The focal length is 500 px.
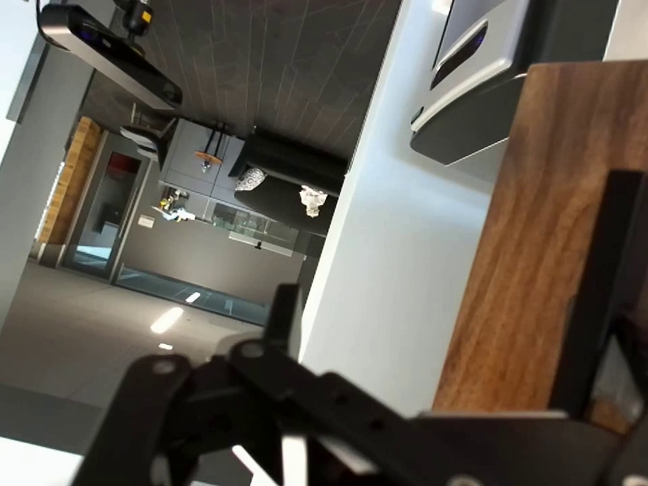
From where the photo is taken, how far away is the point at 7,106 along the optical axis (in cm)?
182.2

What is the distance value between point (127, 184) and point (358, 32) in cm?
464.4

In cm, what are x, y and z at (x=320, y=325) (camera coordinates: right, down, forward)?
(-0.7, 15.6, 93.5)

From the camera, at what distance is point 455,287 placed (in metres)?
0.98

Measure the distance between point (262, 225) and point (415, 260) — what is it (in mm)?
5579

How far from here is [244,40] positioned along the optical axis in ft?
10.85

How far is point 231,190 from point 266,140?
2.831 ft

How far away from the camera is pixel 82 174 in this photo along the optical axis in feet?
21.11

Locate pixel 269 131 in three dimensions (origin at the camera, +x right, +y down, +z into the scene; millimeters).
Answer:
(-545, -1119, 5009)

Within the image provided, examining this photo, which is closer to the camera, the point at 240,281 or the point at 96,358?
the point at 96,358

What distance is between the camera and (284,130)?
486.4cm

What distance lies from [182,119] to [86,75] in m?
3.50

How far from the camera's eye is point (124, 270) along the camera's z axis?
6.41 metres

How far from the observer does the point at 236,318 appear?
21.303ft

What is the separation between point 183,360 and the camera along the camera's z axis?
111 millimetres

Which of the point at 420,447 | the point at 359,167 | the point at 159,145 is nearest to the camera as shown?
the point at 420,447

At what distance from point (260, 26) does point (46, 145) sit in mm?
1497

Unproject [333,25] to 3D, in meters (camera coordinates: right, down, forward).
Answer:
(0.053, -1.243, 2.831)

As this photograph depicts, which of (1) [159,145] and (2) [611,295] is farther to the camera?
(1) [159,145]

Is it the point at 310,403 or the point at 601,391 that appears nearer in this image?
the point at 310,403

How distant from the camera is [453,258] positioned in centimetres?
97.9

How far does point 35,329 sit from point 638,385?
503.6 centimetres

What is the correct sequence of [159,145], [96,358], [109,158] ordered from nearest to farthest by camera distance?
1. [96,358]
2. [159,145]
3. [109,158]
